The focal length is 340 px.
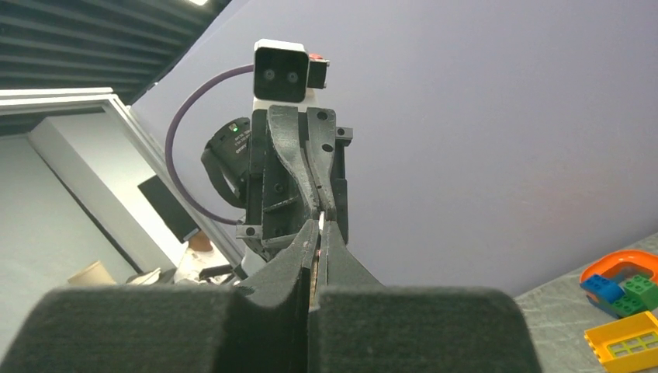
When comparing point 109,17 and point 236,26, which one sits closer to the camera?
point 236,26

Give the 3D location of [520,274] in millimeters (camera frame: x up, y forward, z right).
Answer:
(-209, 780, 432)

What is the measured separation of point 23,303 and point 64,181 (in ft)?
3.831

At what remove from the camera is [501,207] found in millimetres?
747

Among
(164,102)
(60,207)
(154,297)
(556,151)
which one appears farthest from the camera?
(60,207)

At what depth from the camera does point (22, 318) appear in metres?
2.209

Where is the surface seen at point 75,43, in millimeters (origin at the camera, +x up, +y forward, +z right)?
(1113, 2631, -2050)

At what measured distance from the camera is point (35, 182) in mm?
2806

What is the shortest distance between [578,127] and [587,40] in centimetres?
16.6

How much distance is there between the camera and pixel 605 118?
669mm

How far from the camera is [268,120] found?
235 mm

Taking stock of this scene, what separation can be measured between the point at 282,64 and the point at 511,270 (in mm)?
750

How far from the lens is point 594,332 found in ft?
1.821

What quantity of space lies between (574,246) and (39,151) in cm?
390.1

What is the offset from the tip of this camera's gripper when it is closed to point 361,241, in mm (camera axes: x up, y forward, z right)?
(-118, 672, 69)

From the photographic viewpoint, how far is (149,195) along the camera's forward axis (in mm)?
944

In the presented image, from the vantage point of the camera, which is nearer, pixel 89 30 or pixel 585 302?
pixel 585 302

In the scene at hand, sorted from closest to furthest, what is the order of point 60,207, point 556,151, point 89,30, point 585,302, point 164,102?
point 585,302, point 556,151, point 164,102, point 89,30, point 60,207

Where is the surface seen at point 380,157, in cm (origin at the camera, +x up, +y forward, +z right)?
(6.2, 76.0, 10.3)

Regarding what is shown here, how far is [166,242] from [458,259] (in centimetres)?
294.5

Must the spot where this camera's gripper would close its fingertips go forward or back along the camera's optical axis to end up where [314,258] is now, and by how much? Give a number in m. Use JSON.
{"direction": "back", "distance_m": 0.050}

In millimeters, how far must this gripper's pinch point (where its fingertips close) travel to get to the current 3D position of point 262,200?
93

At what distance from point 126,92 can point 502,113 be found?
393.4 centimetres

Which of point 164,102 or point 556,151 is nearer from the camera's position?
point 556,151

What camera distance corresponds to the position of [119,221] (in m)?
3.017

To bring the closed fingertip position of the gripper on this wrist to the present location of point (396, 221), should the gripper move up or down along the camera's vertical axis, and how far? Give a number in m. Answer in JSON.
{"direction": "down", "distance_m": 0.068}

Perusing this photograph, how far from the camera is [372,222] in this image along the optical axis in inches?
31.66
